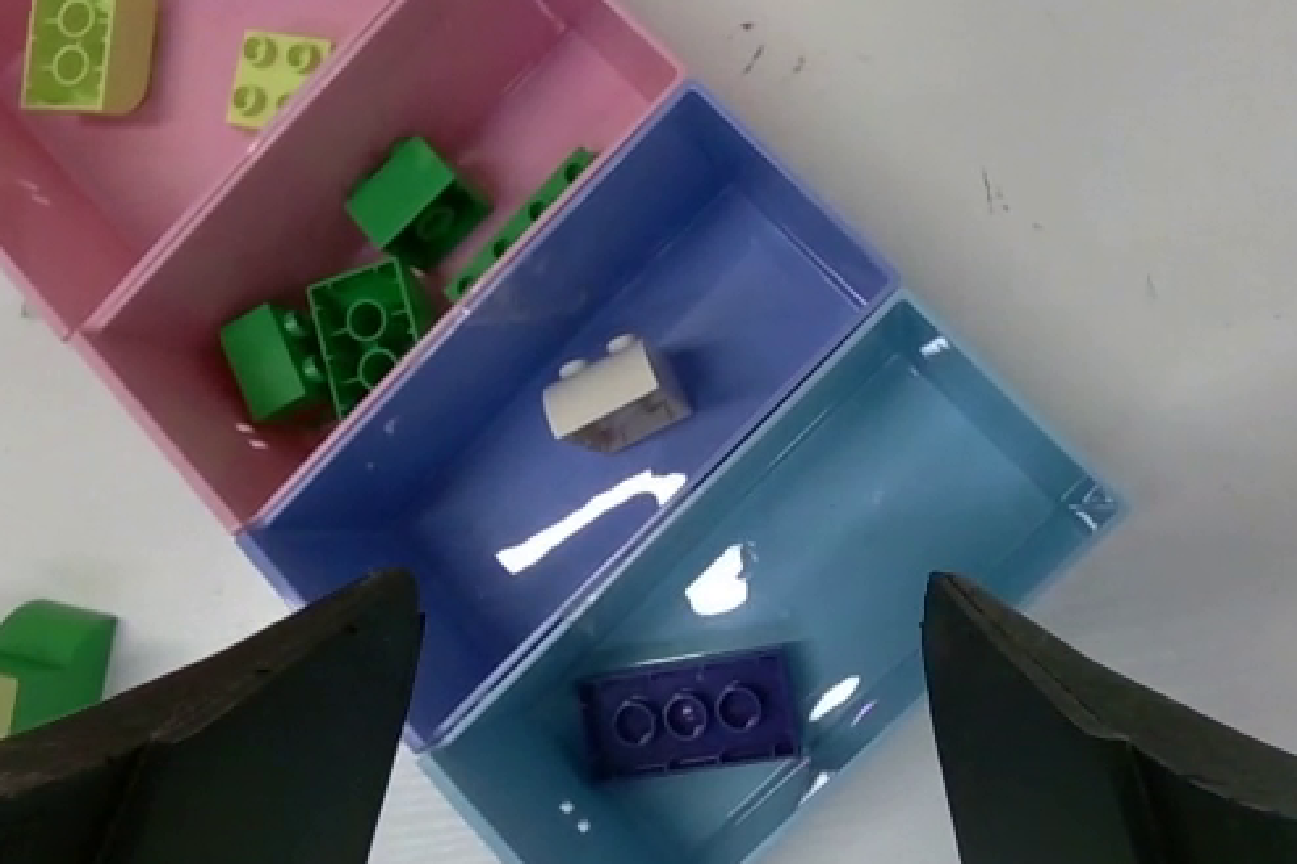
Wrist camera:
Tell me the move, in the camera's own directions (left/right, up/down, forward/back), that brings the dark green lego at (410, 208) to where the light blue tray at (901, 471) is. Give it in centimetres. 14.6 cm right; 7.8 cm down; 0.4 cm forward
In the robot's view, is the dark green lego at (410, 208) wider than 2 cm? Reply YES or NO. YES
